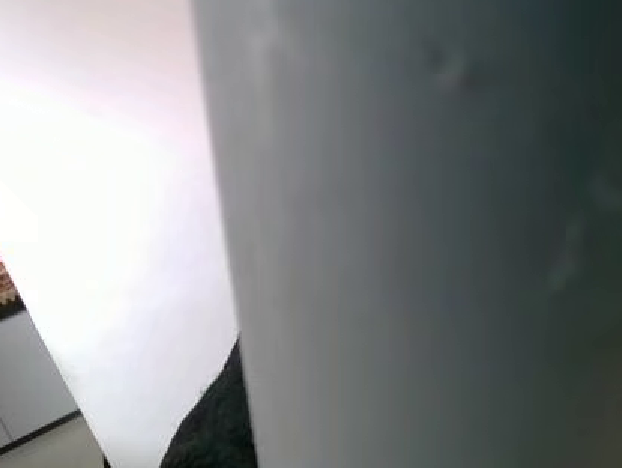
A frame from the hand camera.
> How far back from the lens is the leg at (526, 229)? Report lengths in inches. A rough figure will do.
2 in.
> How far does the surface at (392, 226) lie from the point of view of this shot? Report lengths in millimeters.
50 mm.
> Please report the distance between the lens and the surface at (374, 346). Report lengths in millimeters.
55 mm.
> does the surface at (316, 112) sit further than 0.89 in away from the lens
Yes.
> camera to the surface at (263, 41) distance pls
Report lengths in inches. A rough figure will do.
2 in.
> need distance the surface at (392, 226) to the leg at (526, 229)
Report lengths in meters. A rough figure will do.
0.01 m.
